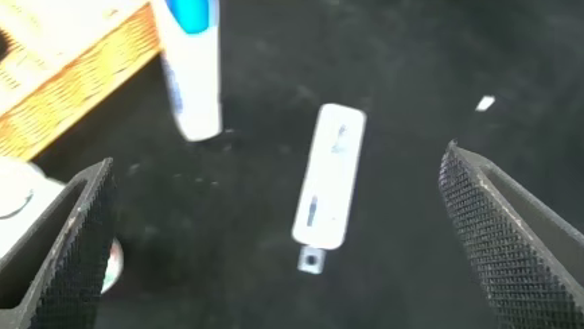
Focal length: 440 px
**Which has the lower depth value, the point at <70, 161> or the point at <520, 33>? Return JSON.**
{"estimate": "point at <70, 161>"}

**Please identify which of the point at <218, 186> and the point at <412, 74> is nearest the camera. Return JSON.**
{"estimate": "point at <218, 186>"}

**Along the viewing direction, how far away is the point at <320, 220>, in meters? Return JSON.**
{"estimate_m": 0.341}

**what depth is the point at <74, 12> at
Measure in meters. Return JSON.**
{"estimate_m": 0.340}

